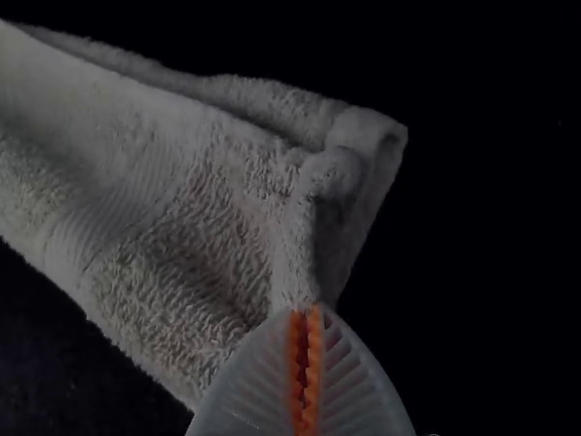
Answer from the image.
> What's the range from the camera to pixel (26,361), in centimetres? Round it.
23 cm.
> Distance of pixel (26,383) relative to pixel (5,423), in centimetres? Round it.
4 cm.
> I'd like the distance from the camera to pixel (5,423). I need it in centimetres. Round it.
23 cm.
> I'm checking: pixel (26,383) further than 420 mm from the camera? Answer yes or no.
No.
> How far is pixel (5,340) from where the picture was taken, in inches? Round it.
9 in.
